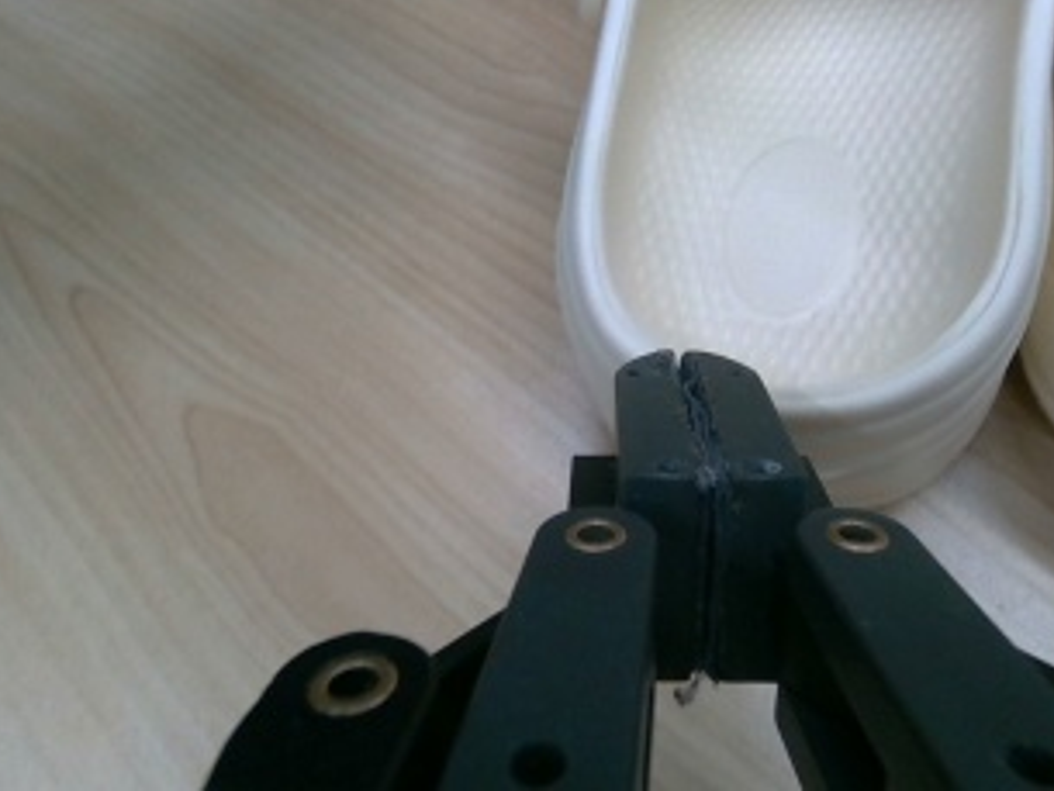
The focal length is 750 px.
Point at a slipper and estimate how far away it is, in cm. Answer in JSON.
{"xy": [751, 191], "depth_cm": 14.4}
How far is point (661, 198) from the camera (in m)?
0.144
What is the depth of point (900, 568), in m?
0.067
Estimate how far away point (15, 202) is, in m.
0.222
